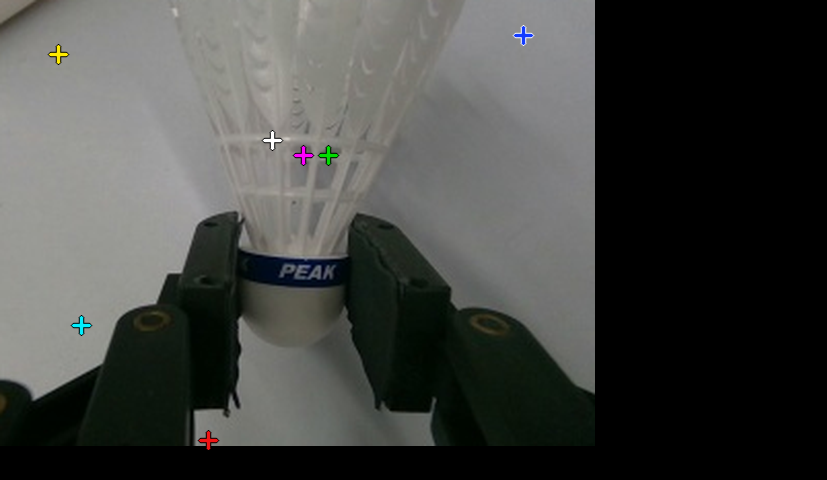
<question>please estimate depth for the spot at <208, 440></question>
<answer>Approx. 0.122m</answer>
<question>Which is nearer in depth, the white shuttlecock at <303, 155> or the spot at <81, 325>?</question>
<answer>The white shuttlecock at <303, 155></answer>
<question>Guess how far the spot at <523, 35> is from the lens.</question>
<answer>Approx. 0.142m</answer>
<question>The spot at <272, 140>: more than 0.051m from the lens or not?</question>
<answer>Yep</answer>
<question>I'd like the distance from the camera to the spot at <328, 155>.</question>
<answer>Approx. 0.078m</answer>
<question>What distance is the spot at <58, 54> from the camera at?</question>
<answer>Approx. 0.160m</answer>
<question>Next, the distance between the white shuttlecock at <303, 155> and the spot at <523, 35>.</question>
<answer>Approx. 0.103m</answer>
